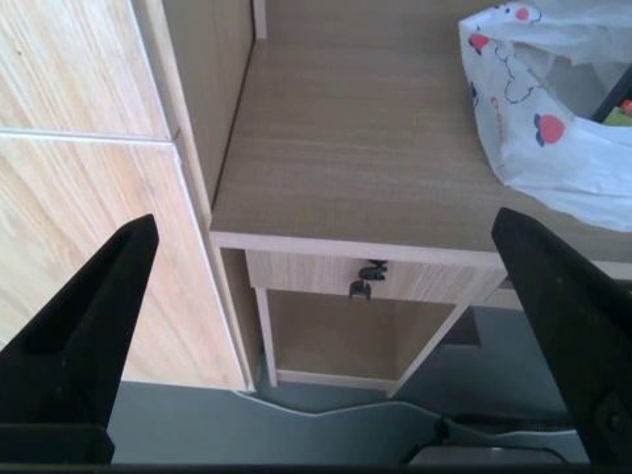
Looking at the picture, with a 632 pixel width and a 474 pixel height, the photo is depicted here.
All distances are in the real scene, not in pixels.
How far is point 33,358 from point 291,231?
34.2 centimetres

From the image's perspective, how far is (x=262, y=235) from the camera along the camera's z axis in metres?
0.41

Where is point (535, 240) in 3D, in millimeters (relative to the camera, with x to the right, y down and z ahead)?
(55, 1, 114)

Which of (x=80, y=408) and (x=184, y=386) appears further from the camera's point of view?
(x=184, y=386)

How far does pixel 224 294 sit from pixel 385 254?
23.1cm

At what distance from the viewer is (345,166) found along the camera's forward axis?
1.528ft

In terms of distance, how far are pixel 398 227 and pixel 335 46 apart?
29.8 centimetres

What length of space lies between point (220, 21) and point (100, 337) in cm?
39.1

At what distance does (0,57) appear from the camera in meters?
0.27

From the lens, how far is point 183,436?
0.93 m

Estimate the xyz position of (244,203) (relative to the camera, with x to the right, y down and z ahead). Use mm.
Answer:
(-72, -33, 431)

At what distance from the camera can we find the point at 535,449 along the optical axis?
38.46 inches

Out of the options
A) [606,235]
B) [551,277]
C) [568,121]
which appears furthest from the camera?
[606,235]

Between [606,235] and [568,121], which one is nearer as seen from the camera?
[568,121]

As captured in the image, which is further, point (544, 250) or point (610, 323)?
point (544, 250)

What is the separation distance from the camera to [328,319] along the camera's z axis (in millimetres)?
979

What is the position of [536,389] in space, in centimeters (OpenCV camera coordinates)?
(51.6, 35.8, 105.0)

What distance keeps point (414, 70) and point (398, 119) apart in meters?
0.10

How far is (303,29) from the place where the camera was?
1.984 feet

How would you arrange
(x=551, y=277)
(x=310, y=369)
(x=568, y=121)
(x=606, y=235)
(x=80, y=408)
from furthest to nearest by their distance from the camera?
1. (x=310, y=369)
2. (x=606, y=235)
3. (x=568, y=121)
4. (x=551, y=277)
5. (x=80, y=408)

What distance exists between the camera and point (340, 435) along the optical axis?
0.96 meters

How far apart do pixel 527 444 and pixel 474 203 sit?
0.79 m

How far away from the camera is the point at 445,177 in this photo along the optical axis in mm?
466
